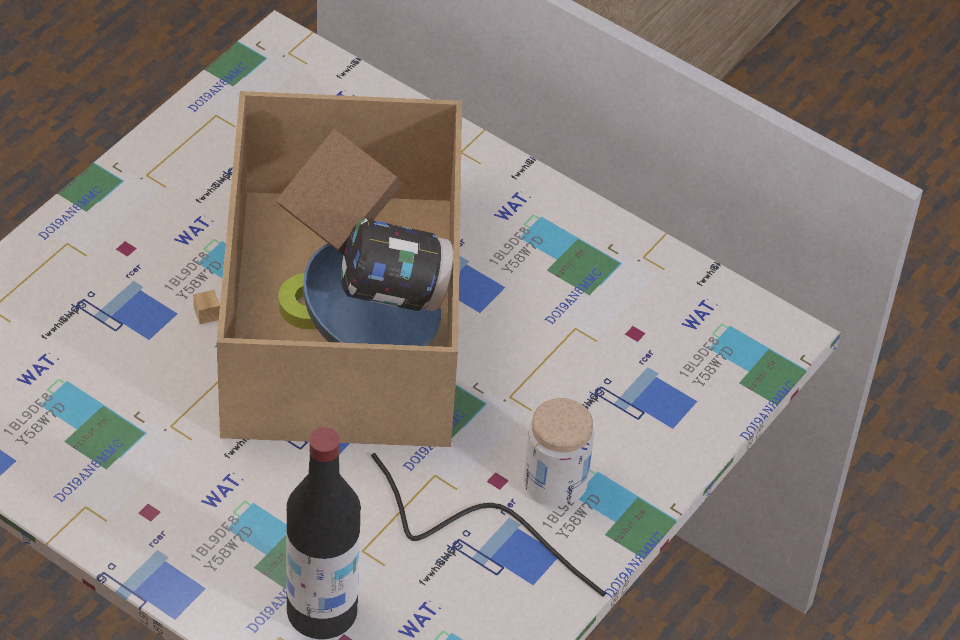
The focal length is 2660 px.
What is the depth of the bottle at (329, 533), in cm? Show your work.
Actual span ≈ 7.4 cm
Opposite edges: (286, 533), (359, 533)
Apparent span = 359 - 286 = 73 px
Distance from the camera = focal length · actual span / apparent span = 2660 · 7.4 / 73 = 269.6 cm
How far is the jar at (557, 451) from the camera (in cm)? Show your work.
Actual span ≈ 6.9 cm
Opposite edges: (527, 448), (590, 455)
Apparent span = √((590 - 527)² + (455 - 448)²) = 63 px
Distance from the camera = focal length · actual span / apparent span = 2660 · 6.9 / 63 = 291.3 cm
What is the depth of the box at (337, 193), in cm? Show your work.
Actual span ≈ 10.5 cm
Opposite edges: (309, 228), (368, 156)
Apparent span = √((368 - 309)² + (228 - 156)²) = 93 px
Distance from the camera = focal length · actual span / apparent span = 2660 · 10.5 / 93 = 300.3 cm
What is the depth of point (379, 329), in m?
3.043
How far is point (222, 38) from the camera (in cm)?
440.9
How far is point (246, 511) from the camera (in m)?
2.925
